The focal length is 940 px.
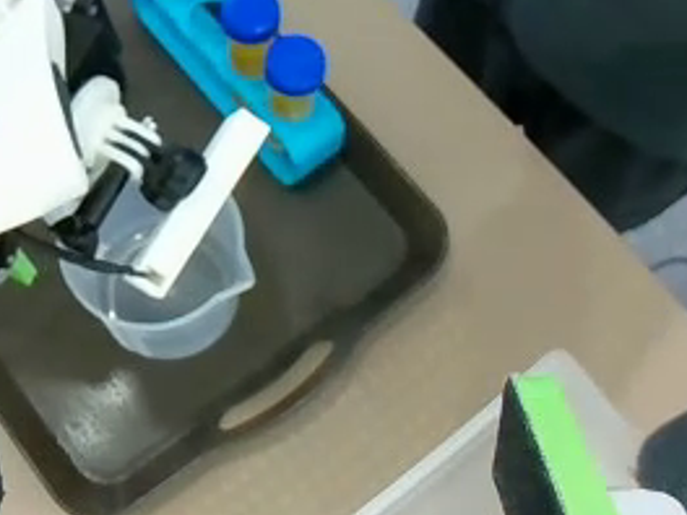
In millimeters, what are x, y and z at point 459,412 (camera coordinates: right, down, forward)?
(72, 96, 574)

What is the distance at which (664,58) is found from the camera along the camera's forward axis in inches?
20.74

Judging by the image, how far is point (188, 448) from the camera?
1.782 ft

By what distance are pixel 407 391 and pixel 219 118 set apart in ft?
0.70

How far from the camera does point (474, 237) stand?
606 mm

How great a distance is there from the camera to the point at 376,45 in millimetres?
640

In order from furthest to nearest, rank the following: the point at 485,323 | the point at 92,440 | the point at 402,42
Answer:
the point at 402,42 > the point at 485,323 > the point at 92,440

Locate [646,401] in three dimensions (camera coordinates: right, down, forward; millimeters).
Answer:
(195, 95, 583)

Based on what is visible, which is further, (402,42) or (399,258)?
(402,42)

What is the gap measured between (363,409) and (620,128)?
0.816 feet

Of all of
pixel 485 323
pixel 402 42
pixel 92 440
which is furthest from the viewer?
pixel 402 42

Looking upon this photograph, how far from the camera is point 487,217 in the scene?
0.61 m

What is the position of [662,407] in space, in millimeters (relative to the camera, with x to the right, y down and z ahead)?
(205, 99, 583)

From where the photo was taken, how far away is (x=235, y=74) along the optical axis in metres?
0.56

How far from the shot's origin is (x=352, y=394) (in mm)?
572

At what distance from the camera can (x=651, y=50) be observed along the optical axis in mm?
528

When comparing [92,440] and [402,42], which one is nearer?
[92,440]

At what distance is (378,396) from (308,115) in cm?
17.5

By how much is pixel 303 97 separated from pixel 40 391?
238 millimetres

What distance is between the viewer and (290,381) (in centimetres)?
56.5

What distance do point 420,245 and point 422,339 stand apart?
5.8 centimetres

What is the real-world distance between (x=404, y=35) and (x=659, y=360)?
28.0 cm
